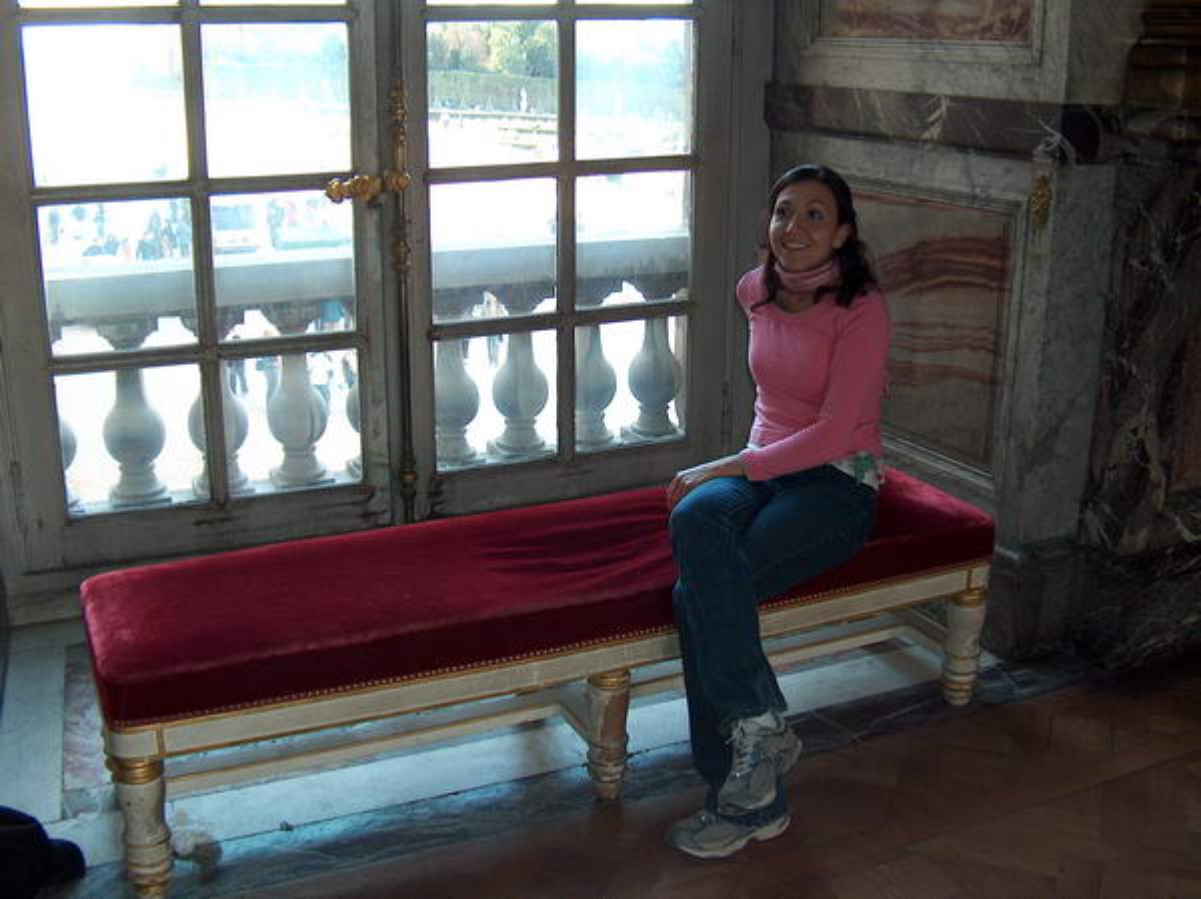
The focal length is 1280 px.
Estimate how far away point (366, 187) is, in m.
3.612
